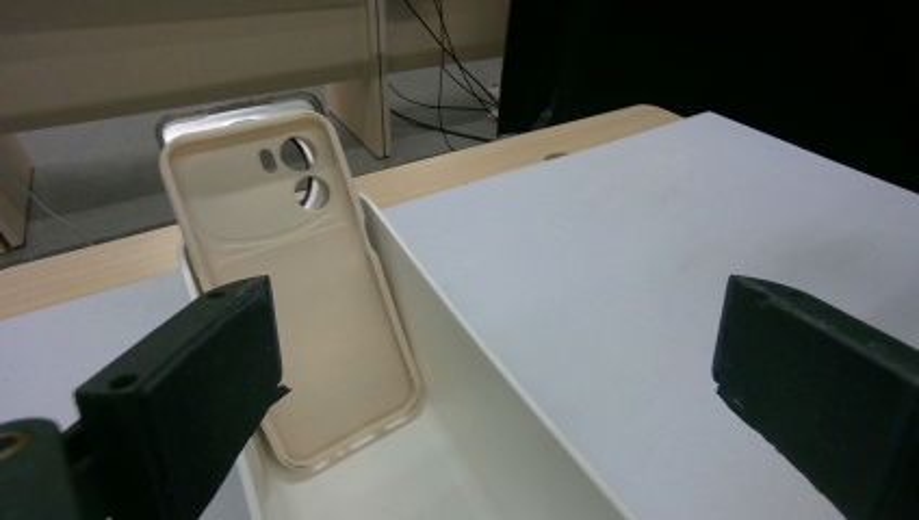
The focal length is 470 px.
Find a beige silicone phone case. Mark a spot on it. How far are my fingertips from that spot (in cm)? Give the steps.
Where the fingertips would meet: at (499, 291), depth ≈ 11.4 cm
Beige silicone phone case: at (269, 215), depth ≈ 23.3 cm
Forward = object depth - fingertip depth = 23.3 - 11.4 = 11.9 cm
Right of the fingertips ≈ -10.4 cm
Down from the fingertips ≈ -3.0 cm
Straight-line distance = √(forward² + right² + down²) = √(11.9² + (-10.4)² + (-3.0)²) = 16.1 cm
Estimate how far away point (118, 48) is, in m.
1.256
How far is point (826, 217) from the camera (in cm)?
44.8
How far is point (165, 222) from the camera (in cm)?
150.7
